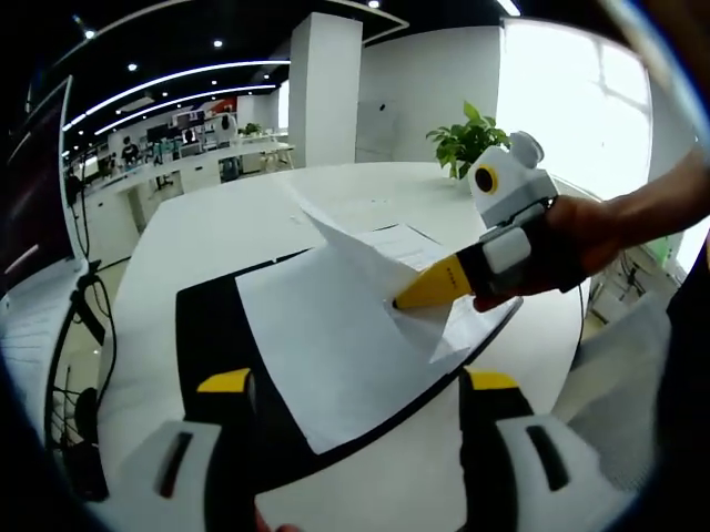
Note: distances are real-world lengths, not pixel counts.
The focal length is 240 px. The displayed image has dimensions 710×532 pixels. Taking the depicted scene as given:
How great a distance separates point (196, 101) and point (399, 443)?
8.140 meters

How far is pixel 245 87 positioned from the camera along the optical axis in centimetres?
475.3

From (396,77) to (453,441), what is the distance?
365.7 cm

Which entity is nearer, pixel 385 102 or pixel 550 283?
pixel 550 283

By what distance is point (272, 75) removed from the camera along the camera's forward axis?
15.219ft

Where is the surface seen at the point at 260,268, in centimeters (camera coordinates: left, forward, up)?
(16.3, 36.6, -0.4)

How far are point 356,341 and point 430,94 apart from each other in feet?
10.150

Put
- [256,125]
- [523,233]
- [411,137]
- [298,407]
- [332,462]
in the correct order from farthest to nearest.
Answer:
[256,125], [411,137], [298,407], [332,462], [523,233]

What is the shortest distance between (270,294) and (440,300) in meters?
0.249

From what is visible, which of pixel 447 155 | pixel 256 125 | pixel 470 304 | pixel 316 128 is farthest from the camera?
pixel 256 125

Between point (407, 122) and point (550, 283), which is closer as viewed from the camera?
point (550, 283)

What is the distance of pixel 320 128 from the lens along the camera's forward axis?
245.7 cm

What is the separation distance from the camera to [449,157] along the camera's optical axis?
0.805m

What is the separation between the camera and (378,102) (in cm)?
282.1

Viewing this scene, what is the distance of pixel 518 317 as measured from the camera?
0.962 ft

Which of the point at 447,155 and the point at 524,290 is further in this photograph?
the point at 447,155

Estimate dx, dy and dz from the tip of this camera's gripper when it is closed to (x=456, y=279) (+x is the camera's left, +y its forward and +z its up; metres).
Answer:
(-0.058, 0.021, 0.050)

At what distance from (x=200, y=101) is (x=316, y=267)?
308.89 inches

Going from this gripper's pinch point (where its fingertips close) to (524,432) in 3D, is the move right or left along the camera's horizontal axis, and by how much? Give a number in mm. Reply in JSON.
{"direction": "right", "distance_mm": 48}

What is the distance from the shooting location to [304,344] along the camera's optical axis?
249 millimetres

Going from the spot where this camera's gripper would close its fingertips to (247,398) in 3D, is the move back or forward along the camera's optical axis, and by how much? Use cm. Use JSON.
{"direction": "back", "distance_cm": 4.0}

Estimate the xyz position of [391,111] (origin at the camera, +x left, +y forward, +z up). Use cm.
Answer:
(-47.0, 274.3, 218.1)

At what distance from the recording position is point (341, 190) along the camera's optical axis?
73.9 centimetres

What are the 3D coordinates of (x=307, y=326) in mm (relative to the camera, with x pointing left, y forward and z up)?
(60, 272, -73)

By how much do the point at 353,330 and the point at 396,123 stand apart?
10.761 feet

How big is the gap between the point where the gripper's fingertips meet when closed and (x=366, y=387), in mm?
111

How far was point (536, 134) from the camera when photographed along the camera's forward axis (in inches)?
59.97
